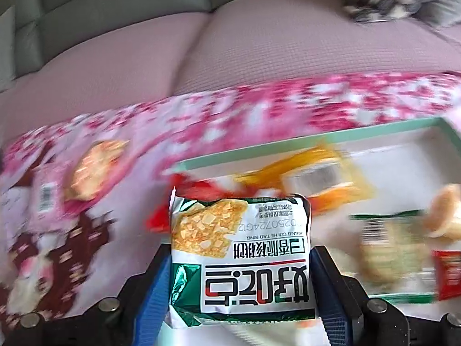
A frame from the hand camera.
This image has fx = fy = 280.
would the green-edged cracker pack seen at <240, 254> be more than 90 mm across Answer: no
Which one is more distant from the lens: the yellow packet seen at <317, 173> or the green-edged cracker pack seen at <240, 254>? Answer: the yellow packet
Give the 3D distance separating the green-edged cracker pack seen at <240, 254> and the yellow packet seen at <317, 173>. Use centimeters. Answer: 12.1 cm
